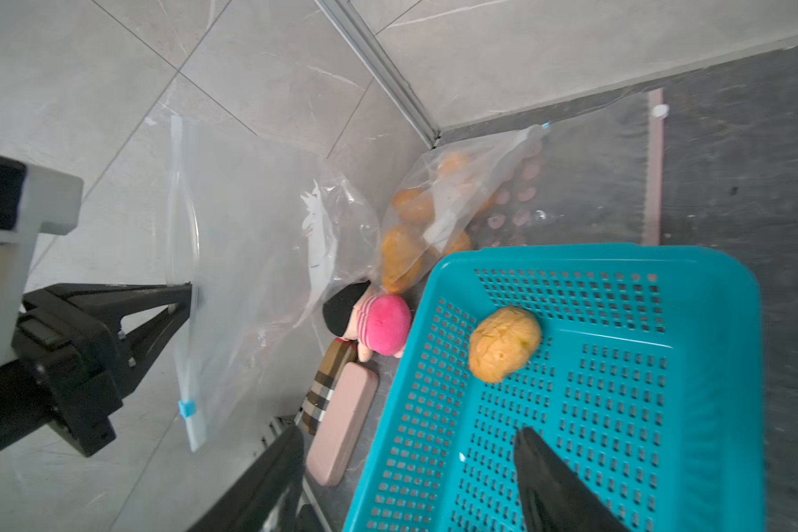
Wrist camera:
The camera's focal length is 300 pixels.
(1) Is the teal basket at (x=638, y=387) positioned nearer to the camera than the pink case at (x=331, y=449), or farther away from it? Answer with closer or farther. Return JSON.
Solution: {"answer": "closer"}
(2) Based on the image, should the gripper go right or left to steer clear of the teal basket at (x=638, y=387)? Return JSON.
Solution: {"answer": "left"}
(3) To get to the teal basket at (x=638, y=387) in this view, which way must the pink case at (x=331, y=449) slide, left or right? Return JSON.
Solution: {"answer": "right"}
